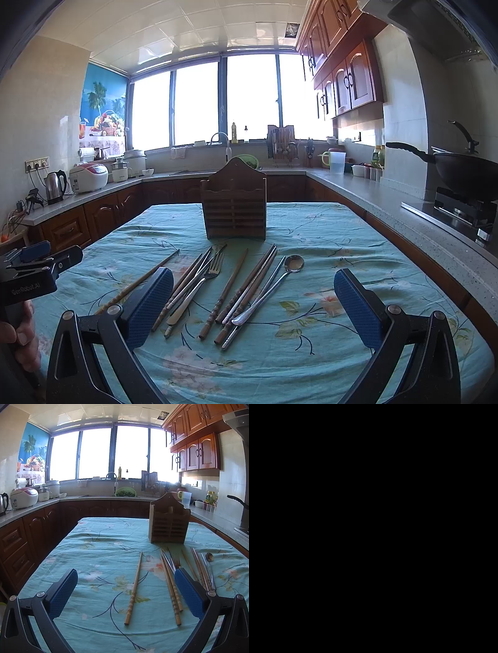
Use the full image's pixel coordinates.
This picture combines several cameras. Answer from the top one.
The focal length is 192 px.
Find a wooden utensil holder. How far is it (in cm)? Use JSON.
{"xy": [233, 204], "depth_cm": 39.2}
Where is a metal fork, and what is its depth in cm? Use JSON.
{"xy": [209, 272], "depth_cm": 29.2}
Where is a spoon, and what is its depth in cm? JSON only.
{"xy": [278, 281], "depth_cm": 26.4}
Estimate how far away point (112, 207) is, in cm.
105.8
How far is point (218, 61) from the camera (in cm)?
161.7
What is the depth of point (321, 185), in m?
0.97
